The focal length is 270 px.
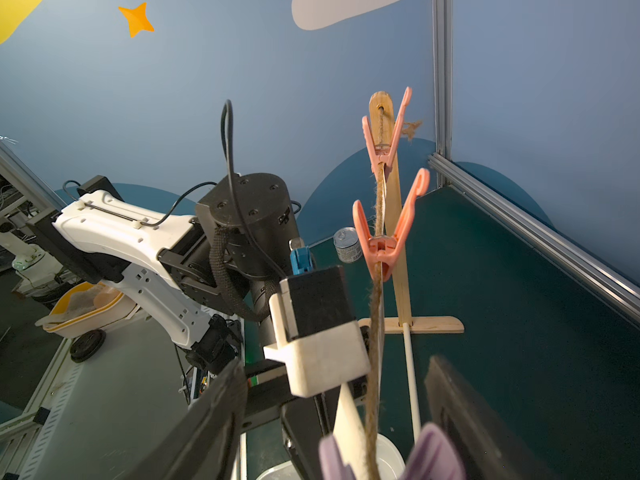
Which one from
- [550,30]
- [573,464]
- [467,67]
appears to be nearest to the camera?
[573,464]

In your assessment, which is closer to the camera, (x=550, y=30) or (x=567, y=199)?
(x=550, y=30)

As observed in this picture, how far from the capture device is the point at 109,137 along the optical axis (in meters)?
0.600

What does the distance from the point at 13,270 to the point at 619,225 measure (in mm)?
1759

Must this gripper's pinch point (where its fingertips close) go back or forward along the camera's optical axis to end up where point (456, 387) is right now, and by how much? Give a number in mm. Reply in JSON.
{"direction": "back", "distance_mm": 21}

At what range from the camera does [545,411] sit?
1.421 feet

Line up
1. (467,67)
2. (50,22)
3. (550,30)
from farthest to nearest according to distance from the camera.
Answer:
(467,67) → (50,22) → (550,30)

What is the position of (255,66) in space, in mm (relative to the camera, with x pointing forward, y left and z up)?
(585, 142, 361)

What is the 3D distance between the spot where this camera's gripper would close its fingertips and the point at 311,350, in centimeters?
1.7

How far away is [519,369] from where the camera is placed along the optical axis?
0.482 m

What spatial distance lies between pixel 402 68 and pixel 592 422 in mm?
744

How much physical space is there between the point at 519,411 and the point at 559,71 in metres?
0.537

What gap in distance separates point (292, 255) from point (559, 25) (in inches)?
22.17

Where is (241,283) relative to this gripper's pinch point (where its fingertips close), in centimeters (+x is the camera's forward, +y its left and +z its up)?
(16.4, 7.8, 0.8)

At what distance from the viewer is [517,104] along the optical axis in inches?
20.58

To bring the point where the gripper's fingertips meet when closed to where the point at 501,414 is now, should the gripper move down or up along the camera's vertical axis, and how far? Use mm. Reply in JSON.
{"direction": "down", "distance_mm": 225}

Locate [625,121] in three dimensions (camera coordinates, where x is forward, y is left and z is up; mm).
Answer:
(368, -453, 163)

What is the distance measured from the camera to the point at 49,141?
1.903ft

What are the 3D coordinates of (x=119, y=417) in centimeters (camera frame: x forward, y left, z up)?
(65.4, 45.7, -37.8)

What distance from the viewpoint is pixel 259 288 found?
243mm

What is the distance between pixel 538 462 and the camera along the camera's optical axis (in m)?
0.056

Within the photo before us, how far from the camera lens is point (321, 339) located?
114 mm

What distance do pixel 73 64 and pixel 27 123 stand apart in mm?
155

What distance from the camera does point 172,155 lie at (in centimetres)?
65.0

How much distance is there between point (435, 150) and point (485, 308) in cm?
46.6

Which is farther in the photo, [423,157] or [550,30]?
[423,157]
